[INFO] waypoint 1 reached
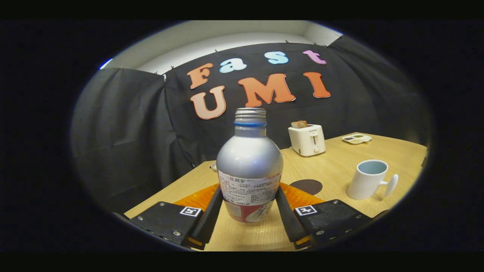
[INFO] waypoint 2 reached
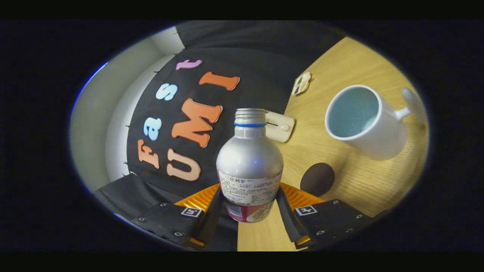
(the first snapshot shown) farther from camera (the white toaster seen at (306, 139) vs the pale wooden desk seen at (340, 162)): white toaster
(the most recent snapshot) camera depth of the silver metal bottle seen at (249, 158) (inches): 4
